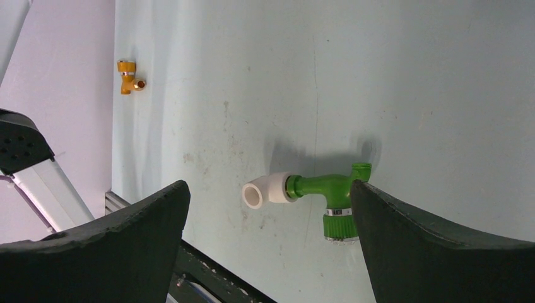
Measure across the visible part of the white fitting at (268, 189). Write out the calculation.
True size ≈ 3.2 cm
Endpoints: (266, 175), (271, 201)
Apparent size = sqrt((271 - 266)^2 + (201 - 175)^2) = 26 px
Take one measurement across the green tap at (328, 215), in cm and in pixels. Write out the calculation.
True size ≈ 6.6 cm
Endpoints: (328, 175), (328, 239)
Apparent size = 239 - 175 = 64 px
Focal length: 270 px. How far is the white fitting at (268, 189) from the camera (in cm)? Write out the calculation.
Depth = focal length * true size / apparent size = 270 * 3.2 / 26 = 33.2 cm
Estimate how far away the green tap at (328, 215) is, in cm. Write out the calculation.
Depth = focal length * true size / apparent size = 270 * 6.6 / 64 = 27.8 cm
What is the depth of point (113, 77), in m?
0.773
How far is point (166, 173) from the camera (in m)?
0.566
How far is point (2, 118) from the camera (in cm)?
36.7
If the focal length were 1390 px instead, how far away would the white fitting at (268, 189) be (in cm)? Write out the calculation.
Depth = focal length * true size / apparent size = 1390 * 3.2 / 26 = 171.1 cm
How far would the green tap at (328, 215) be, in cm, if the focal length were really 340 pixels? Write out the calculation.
Depth = focal length * true size / apparent size = 340 * 6.6 / 64 = 35.1 cm
